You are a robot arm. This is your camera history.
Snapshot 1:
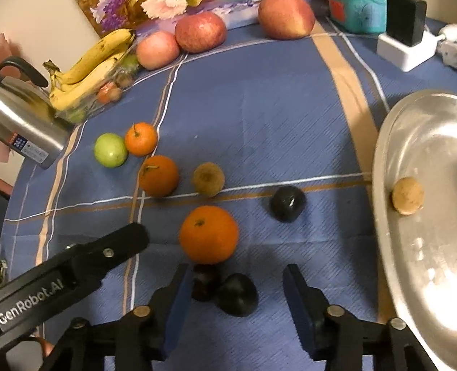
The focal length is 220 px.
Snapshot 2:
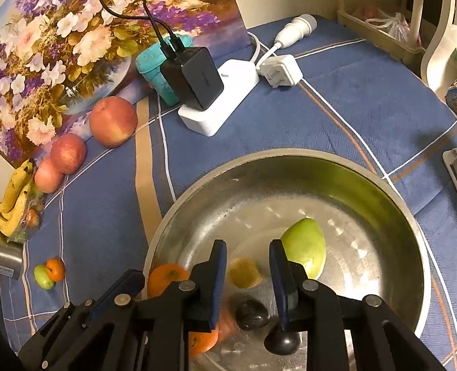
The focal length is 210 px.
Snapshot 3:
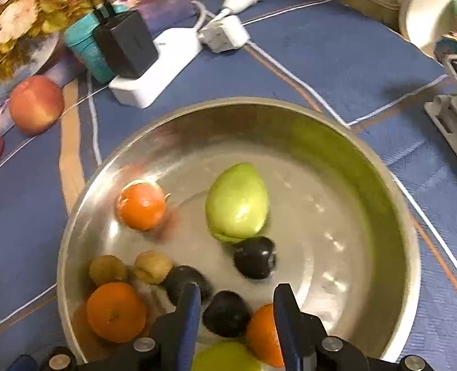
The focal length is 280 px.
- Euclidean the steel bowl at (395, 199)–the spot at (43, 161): 346 mm
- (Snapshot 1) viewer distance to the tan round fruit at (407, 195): 107 mm
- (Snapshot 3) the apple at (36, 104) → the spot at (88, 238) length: 214 mm
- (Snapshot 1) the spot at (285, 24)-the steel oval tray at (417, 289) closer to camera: the steel oval tray at (417, 289)
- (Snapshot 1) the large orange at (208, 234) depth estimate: 133 mm
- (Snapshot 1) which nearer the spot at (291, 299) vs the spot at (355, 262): the spot at (291, 299)
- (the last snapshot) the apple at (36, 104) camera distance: 278 mm
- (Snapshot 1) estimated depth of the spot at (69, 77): 303 mm
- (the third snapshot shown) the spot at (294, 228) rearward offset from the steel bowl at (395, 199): 39 mm
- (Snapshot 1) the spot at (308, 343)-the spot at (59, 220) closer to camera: the spot at (308, 343)
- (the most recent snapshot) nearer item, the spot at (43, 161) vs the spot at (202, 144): the spot at (202, 144)
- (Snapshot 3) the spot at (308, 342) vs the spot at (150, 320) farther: the spot at (150, 320)
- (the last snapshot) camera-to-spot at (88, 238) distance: 192 mm
